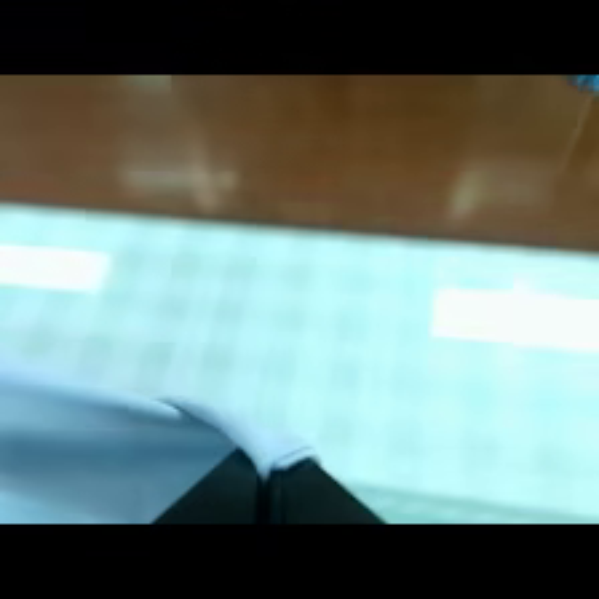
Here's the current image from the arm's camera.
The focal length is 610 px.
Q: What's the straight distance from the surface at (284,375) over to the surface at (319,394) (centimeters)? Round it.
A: 5 cm
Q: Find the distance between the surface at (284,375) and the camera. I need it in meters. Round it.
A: 0.76 m
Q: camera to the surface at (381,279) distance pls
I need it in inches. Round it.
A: 33 in
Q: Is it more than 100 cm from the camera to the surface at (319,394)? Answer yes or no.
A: no
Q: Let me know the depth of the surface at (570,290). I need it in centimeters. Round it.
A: 80 cm
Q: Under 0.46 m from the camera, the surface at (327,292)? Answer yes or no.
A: no
